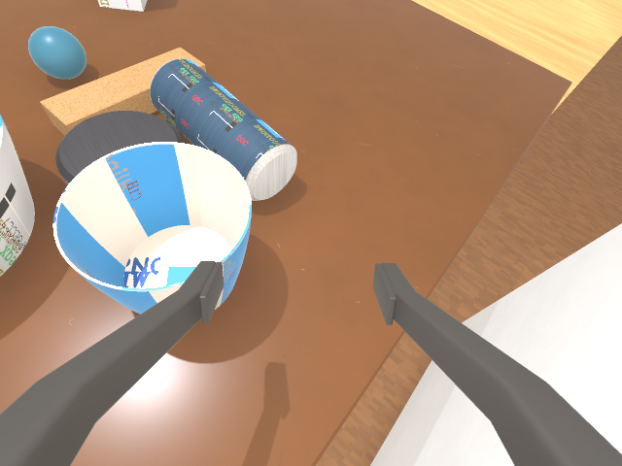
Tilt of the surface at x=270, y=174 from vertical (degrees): 0°
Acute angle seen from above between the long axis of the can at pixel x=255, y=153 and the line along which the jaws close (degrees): 46°
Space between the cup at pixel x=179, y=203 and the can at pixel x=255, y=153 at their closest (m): 0.025 m
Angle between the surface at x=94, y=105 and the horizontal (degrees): 1°
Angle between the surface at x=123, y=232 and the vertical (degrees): 10°
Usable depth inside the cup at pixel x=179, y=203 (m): 0.072 m
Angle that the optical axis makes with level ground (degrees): 56°
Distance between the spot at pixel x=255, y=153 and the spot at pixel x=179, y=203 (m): 0.063 m
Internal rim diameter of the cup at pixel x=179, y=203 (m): 0.092 m
